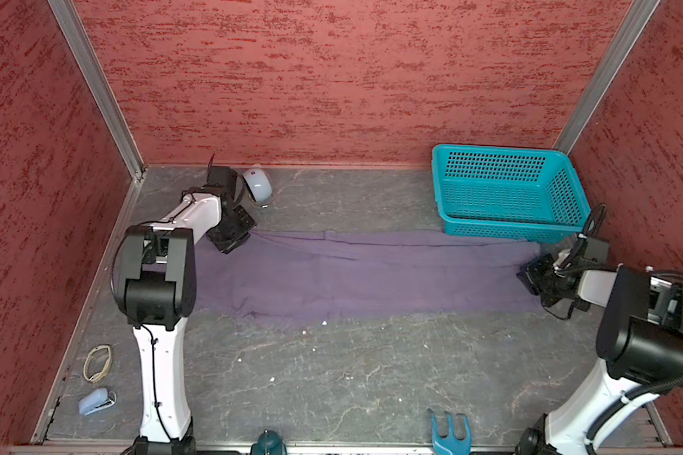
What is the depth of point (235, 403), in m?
0.835
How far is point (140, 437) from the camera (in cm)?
65.2
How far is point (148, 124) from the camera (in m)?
1.166
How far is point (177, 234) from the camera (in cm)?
60.5
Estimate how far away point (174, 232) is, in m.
0.608
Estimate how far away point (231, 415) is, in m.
0.823
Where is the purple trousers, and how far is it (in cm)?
(271, 277), 99.5 cm
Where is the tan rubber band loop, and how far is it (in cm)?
(95, 377), 84.5 cm
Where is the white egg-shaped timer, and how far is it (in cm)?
(259, 185), 109.8 cm
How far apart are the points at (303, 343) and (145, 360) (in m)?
0.369
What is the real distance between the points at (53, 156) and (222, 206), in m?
0.389
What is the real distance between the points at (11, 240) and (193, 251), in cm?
39.6
